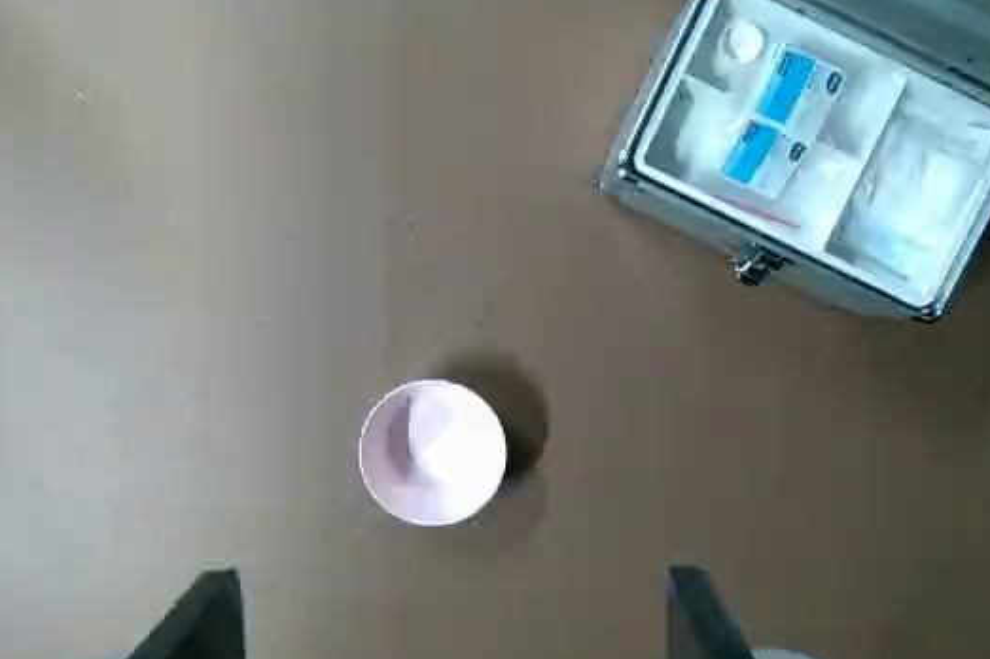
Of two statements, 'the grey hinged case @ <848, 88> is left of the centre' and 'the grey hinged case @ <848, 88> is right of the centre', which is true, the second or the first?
the second

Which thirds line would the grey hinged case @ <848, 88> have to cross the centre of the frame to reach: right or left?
left

